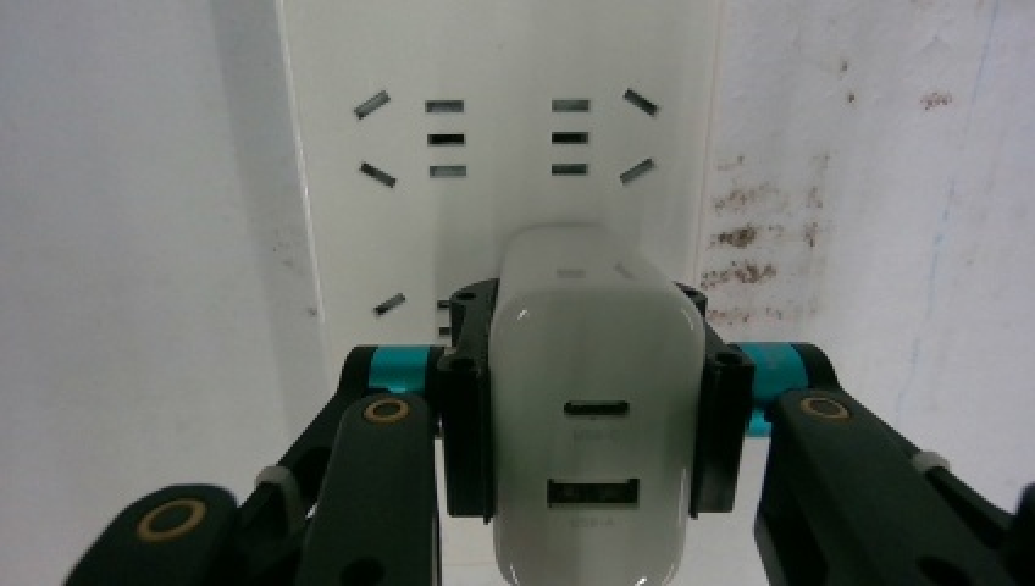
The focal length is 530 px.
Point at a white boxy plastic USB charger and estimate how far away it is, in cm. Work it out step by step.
Location: (599, 325)
Edges: (494, 406), (696, 406)
Size in pixels = 696 − 494 = 202 px
Actual size ≈ 2.9 cm
Distance from the camera = focal length × actual size / size in pixels = 530 × 2.9 / 202 = 7.6 cm
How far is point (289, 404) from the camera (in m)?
0.156
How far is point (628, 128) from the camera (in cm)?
10.9
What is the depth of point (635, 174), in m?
0.112
